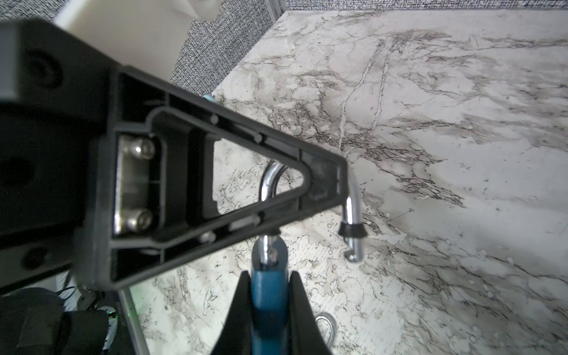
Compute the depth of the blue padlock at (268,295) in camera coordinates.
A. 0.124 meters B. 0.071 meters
B
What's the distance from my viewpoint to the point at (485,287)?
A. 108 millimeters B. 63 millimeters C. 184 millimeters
C
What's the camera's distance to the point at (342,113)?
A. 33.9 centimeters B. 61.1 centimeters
A
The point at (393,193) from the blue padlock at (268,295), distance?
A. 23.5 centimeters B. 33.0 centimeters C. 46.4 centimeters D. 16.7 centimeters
A
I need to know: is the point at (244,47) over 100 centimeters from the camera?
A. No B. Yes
A
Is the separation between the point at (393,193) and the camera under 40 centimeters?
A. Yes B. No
A
